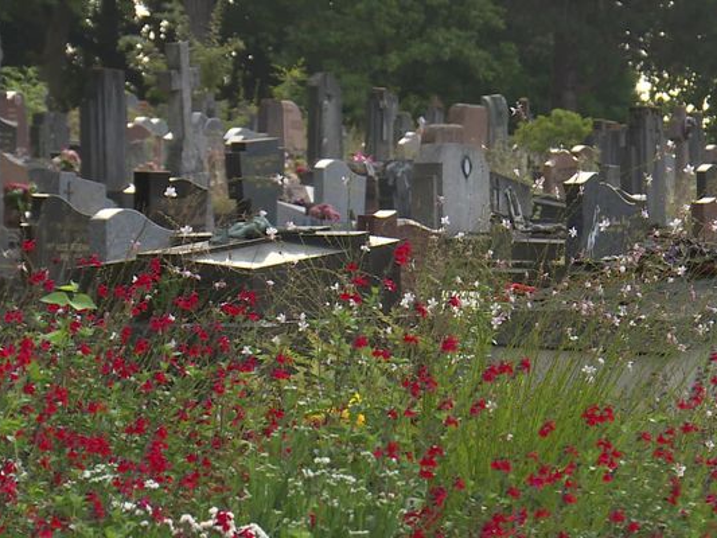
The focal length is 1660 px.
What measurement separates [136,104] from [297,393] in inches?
1057

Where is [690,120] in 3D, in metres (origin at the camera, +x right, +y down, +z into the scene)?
(5.85, -2.62, 29.23)

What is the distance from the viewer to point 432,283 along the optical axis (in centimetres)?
698

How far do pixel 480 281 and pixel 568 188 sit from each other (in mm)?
3689

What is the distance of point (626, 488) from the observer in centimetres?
481

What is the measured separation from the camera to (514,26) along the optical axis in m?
42.3

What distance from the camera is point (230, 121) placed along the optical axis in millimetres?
30075

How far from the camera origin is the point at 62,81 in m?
38.1

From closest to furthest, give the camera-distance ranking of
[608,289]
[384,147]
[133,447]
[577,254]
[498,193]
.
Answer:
[133,447]
[608,289]
[577,254]
[498,193]
[384,147]

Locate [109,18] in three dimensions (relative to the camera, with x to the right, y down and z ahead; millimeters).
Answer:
(-6127, -6177, 40836)

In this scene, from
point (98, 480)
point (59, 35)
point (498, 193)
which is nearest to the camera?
point (98, 480)

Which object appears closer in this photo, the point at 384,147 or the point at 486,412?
the point at 486,412

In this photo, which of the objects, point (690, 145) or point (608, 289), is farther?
point (690, 145)

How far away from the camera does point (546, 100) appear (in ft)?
141

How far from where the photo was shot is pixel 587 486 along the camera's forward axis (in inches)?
185

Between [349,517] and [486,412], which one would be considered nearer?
[349,517]

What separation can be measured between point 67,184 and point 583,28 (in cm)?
2696

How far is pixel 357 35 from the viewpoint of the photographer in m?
38.5

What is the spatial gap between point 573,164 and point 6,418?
1838 cm

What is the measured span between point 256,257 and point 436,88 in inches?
1280

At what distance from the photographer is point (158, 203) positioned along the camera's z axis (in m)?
11.0

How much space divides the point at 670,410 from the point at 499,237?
193 cm

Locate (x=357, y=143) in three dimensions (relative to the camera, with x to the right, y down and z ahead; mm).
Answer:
(-24, -2247, 29641)
